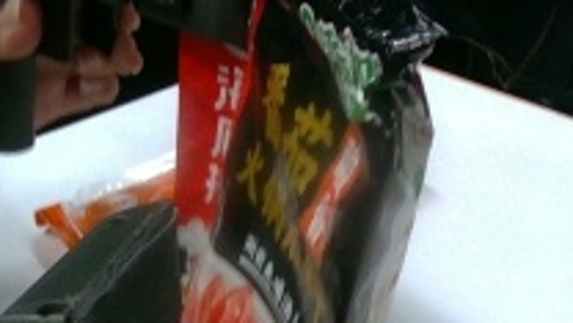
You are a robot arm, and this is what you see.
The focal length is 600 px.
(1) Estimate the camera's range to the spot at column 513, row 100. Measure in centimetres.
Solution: about 59.2 cm
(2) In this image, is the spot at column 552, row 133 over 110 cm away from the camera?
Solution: no
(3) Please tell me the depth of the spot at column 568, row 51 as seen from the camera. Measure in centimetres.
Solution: about 160.5 cm
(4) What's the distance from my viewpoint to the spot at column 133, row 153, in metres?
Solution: about 0.569 m
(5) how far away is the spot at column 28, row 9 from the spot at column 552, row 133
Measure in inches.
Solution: about 18.1 in
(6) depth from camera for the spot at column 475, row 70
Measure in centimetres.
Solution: about 165.8 cm
